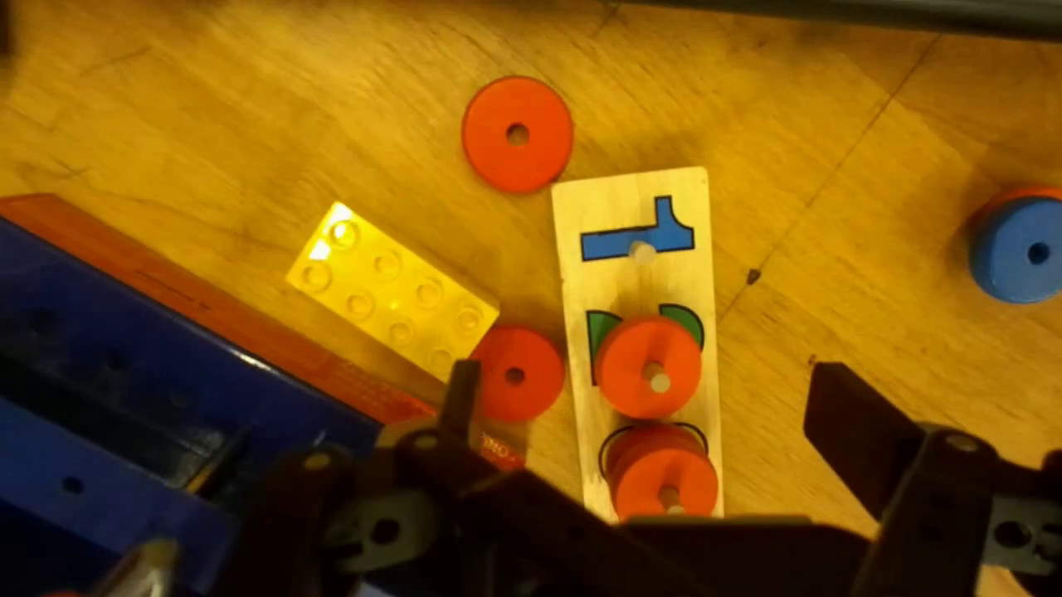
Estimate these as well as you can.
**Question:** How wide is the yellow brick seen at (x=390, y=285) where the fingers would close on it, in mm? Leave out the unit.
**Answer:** 31

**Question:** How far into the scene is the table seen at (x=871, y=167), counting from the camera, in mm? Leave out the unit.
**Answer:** 215

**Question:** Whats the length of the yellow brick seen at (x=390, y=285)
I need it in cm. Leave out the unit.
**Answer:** 6.2

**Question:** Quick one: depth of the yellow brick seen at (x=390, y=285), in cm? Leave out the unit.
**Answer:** 19.4

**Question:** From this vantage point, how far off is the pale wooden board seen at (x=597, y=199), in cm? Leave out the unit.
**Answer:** 19.9

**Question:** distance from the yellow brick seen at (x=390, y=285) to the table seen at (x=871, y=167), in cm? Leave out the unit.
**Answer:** 17.2

